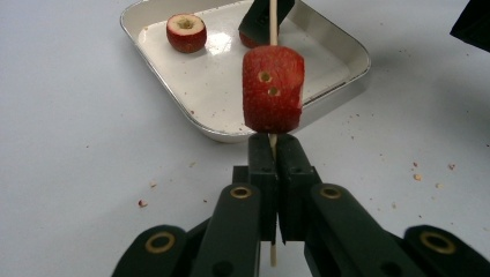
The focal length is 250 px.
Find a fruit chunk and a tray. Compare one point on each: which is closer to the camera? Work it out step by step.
Fruit chunk: pixel (273, 69), depth ~ 7.6 cm
Tray: pixel (199, 75), depth ~ 17.8 cm
Depths: 7.6 < 17.8
Answer: fruit chunk
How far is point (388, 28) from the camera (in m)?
0.254
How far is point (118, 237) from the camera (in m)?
0.116
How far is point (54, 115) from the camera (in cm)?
15.0
